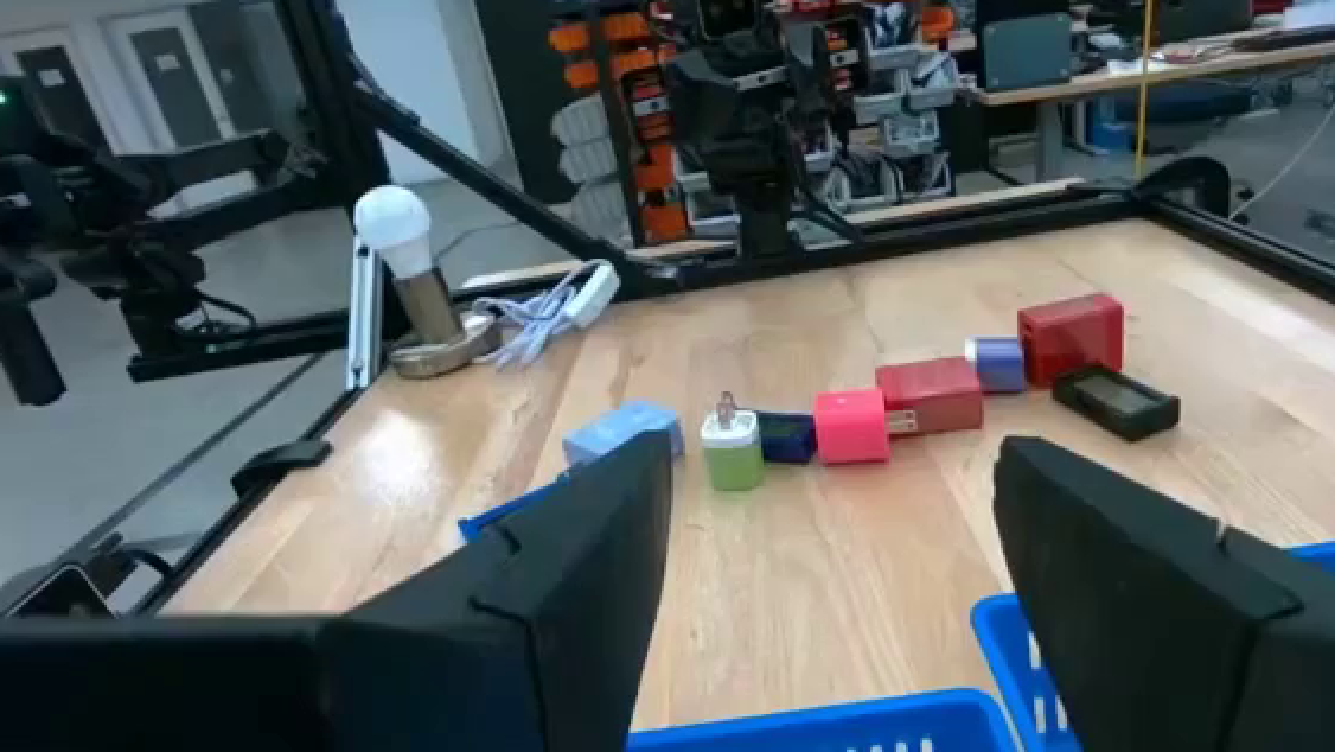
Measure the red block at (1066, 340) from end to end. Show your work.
Real span ≈ 5.8 cm
Endpoints: (1026, 349), (1123, 328)
Span in pixels = √((1123 − 1026)² + (349 − 328)²) = 99 px
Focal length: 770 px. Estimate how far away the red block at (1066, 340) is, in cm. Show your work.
Distance from the camera = focal length × real span / span in pixels = 770 × 5.8 / 99 = 45.1 cm
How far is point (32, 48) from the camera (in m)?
4.440
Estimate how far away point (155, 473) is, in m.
2.420
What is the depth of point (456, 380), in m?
0.631
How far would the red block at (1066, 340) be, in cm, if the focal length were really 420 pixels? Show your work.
Distance from the camera = focal length × real span / span in pixels = 420 × 5.8 / 99 = 24.6 cm
